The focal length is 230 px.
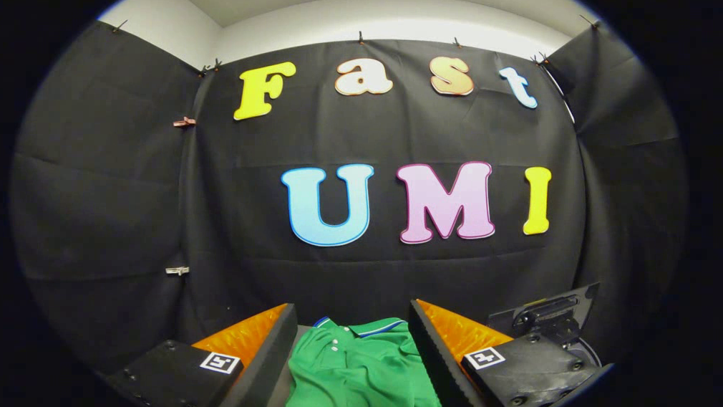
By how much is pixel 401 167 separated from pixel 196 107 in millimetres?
1006

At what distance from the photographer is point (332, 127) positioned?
822mm

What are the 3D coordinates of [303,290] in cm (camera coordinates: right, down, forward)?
(-21.3, 37.2, 80.2)

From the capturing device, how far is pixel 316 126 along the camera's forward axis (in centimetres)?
82.2

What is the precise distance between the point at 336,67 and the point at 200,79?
28.43 inches

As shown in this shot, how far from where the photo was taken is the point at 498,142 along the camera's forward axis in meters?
0.80

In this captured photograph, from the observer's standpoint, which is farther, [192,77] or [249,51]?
[249,51]

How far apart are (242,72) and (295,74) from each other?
0.29 m

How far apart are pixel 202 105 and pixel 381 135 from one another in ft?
2.84

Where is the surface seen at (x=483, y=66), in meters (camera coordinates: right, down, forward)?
(0.585, -0.743, 0.810)

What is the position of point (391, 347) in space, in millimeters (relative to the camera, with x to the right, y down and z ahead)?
(43, 222, 258)

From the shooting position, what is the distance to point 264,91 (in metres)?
0.83

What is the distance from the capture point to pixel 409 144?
32.19 inches

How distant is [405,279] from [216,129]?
3.433 feet

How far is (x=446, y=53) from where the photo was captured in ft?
2.68

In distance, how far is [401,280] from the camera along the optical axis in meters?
0.80

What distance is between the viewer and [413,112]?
0.82m

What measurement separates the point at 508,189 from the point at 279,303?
103.3 cm

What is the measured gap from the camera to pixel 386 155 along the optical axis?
81.9cm
